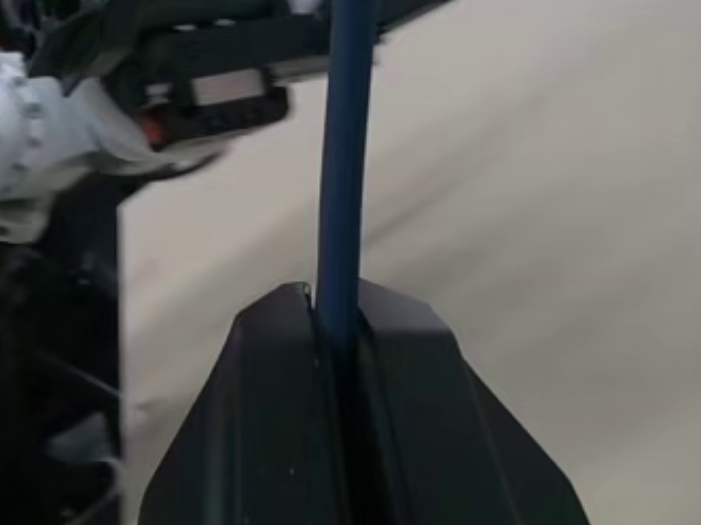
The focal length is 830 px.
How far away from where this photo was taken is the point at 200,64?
209 millimetres

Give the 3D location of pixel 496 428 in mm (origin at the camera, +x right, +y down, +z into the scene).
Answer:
(12, 14, 74)

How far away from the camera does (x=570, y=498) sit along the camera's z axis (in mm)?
69

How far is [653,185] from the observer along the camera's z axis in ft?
1.048

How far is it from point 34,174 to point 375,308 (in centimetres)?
24.5

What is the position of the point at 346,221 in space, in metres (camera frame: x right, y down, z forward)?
(-0.001, -0.004, 0.080)

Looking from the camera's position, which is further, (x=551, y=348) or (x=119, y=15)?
(x=551, y=348)

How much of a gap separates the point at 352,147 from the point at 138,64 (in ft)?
0.473

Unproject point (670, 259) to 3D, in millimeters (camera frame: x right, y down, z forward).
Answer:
(101, -1, 284)

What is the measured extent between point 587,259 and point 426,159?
143 millimetres

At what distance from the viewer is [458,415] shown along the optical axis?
2.78 inches

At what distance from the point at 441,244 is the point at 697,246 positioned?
0.107 m

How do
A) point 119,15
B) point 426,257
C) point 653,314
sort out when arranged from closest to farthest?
point 119,15 → point 653,314 → point 426,257

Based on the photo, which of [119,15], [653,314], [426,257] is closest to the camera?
[119,15]

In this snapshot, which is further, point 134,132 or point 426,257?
point 426,257

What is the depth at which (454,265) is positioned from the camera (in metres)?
0.346

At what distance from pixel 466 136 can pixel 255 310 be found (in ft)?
1.167

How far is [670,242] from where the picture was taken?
0.290 m

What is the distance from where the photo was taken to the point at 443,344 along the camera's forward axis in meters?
0.078

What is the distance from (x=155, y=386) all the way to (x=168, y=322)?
0.057m

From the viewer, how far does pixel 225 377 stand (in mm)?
75

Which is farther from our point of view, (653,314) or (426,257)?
(426,257)

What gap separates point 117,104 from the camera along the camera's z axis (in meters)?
0.214
